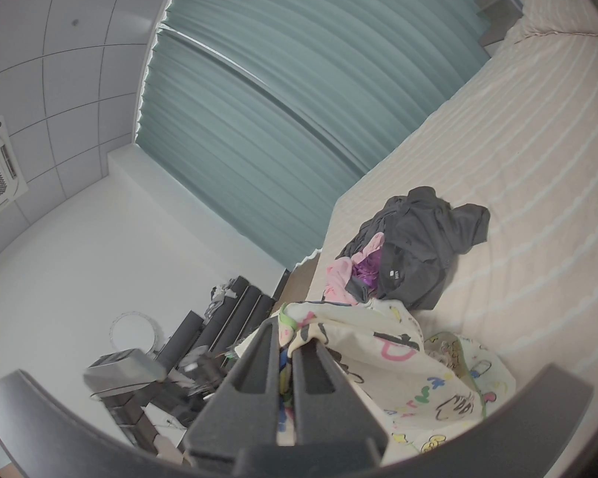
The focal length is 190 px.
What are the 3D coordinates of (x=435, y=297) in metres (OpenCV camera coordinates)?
(0.272, 0.120, 0.334)

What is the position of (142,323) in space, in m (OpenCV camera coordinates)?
(-1.553, 0.901, 1.501)

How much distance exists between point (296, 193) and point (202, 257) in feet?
4.439

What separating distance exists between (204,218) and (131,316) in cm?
136.8

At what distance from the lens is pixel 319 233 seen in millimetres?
2040

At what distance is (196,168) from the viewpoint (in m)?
1.911

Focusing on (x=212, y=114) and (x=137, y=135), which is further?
(x=137, y=135)

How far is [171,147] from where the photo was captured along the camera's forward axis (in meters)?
1.812

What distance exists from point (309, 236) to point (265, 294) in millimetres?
852

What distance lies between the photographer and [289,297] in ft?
6.842

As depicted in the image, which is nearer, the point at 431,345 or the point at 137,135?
the point at 431,345

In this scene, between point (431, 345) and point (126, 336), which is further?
point (126, 336)

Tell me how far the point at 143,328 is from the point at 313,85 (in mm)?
2673

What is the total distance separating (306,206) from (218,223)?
44.57 inches

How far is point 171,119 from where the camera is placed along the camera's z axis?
1.575 m

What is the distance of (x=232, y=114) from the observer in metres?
1.429

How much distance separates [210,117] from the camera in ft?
4.875

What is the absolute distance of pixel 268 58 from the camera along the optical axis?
3.489 ft

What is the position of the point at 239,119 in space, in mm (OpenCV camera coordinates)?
(-516, -1056, 1447)

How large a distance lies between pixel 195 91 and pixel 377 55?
159.8cm

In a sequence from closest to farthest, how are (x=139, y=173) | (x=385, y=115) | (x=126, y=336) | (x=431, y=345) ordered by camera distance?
1. (x=431, y=345)
2. (x=385, y=115)
3. (x=126, y=336)
4. (x=139, y=173)

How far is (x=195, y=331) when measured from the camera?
5.123 ft

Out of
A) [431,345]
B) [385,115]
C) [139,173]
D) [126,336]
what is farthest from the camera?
[139,173]
